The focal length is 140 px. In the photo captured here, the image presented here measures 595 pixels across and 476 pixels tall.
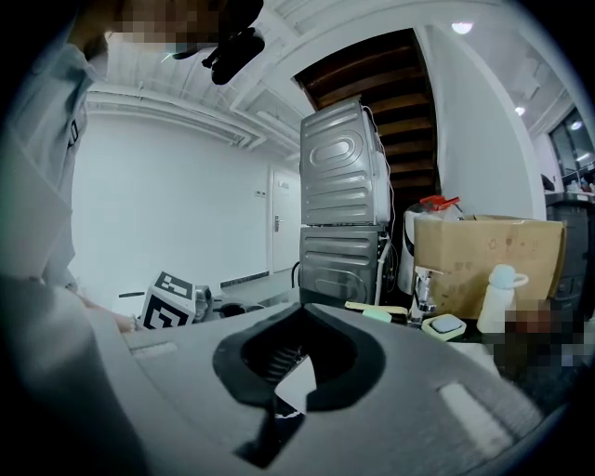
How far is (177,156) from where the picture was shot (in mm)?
1355

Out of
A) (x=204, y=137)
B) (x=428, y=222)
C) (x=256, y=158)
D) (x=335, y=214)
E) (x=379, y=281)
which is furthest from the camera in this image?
(x=256, y=158)

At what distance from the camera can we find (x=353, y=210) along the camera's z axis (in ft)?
2.431

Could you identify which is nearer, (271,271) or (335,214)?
(335,214)

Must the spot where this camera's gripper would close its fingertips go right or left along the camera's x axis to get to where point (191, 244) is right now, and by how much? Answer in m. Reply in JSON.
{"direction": "left", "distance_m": 1.434}

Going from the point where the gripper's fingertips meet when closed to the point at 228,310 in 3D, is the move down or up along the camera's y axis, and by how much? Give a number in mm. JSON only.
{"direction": "down", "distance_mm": 79}

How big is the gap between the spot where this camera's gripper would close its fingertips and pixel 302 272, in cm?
89.4

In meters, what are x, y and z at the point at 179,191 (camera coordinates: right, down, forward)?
(-1.549, -0.552, 1.453)

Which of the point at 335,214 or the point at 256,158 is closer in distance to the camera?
the point at 335,214

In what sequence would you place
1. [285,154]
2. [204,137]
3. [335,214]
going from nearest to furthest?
[335,214], [204,137], [285,154]

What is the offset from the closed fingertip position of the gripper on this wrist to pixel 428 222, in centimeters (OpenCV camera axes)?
(52.0, -10.1, 33.8)

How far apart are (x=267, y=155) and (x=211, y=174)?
1.199 metres

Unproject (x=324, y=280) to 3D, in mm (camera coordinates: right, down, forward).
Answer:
(162, 292, 864)

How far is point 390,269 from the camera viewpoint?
0.874m

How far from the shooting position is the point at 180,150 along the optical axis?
4.515 feet

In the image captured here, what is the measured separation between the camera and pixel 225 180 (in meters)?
1.939

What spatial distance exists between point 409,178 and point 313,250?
2.053 meters

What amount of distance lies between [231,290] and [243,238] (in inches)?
33.16

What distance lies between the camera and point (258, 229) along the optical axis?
2.465 m

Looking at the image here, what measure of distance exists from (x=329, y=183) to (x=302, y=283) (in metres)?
0.698

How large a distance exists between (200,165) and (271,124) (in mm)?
1177

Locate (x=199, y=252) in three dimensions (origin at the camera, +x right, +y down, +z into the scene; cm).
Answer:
(-138.3, 24.6, 169.3)

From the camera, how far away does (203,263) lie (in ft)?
5.667

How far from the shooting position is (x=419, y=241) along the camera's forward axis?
57.3cm

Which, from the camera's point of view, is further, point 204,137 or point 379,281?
point 204,137

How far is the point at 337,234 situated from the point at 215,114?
6.585ft

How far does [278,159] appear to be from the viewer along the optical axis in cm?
273.3
